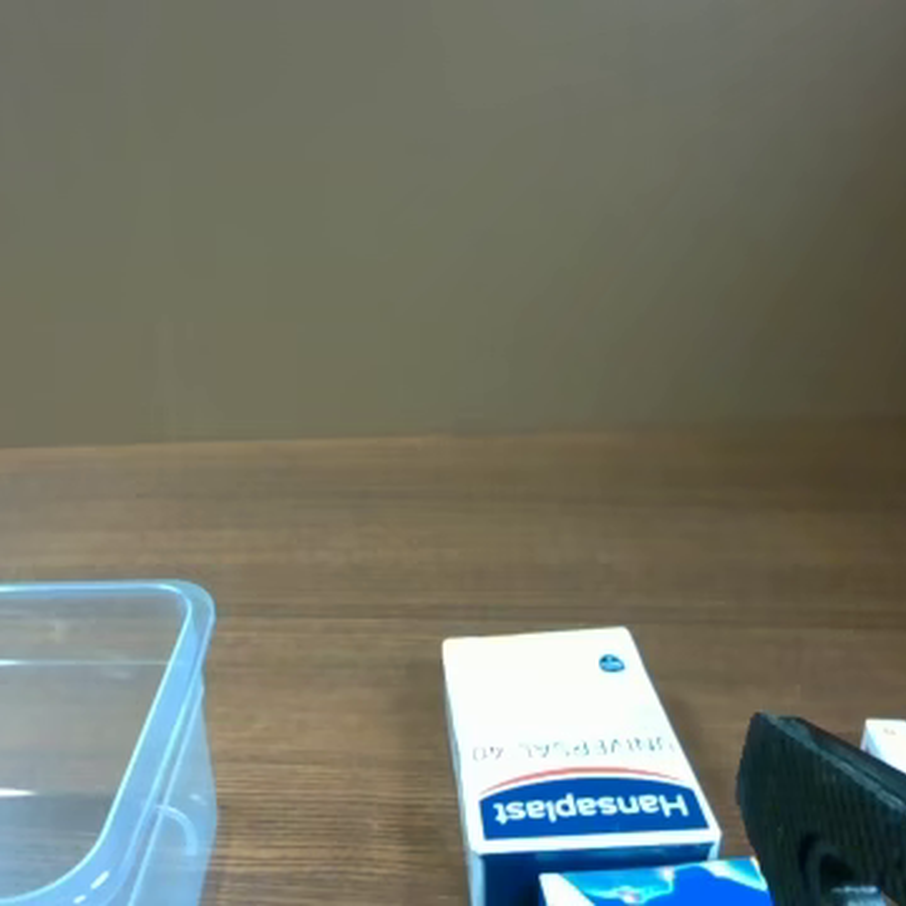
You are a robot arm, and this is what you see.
Query: Are the robot's fingers to the left of the white Hansaplast box @ [582, 796]?
[A] Yes [B] No
Result: A
Query: Does forward motion of 30 cm put the gripper's fingertips on the far side of the point level with the white Hansaplast box @ [582, 796]?
[A] Yes [B] No
Result: A
